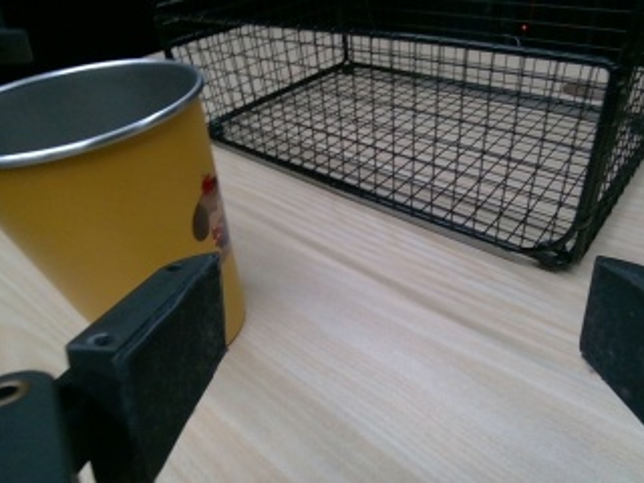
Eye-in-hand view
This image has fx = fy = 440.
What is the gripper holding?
Nothing between its fingers.

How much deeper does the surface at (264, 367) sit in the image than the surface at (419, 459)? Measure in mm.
41 millimeters

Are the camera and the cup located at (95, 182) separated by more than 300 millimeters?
no

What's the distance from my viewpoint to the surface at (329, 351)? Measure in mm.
197 millimeters

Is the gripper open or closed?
The gripper is open, with its fingers spread wide apart.

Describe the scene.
A yellow cup with a silver rim and a small cartoon picture stands on a light wood-grain surface at the left. Behind it is a black wire mesh basket. Two dark gripper fingers reach in from the left and right edges.

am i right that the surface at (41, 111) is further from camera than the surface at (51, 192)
yes

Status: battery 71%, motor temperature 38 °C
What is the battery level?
The battery level is 71%.

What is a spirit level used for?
A spirit level is used to check whether a surface is perfectly horizontal or vertical.

